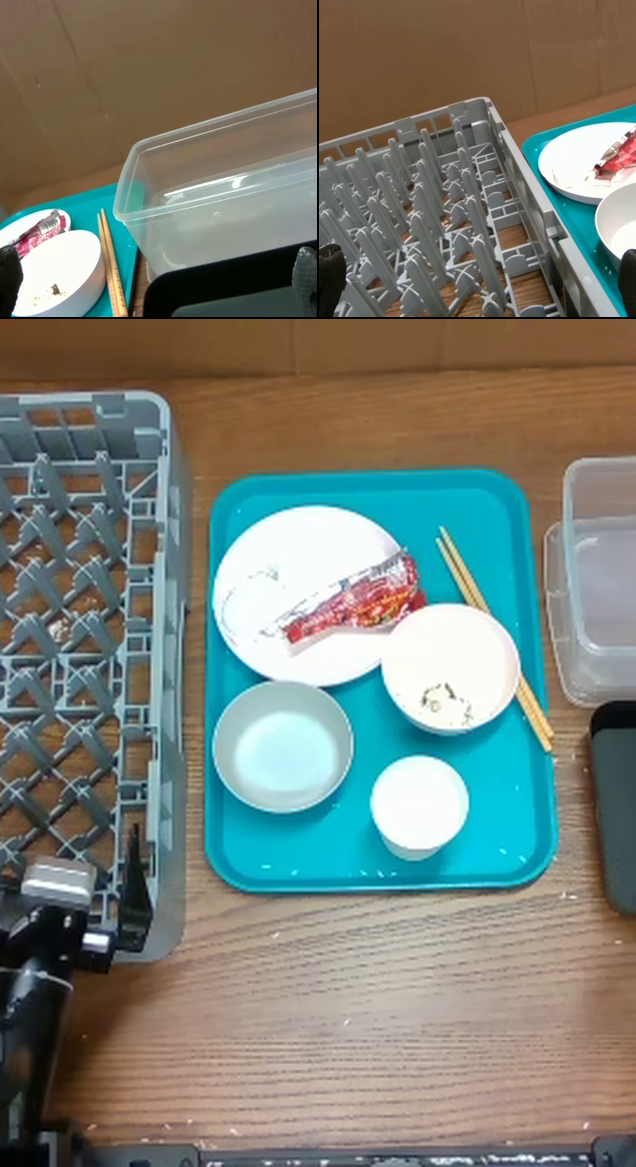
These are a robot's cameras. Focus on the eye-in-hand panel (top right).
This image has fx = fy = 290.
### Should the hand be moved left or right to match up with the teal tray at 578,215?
Right, that's it.

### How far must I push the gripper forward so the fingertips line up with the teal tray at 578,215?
Estimated 0.200 m.

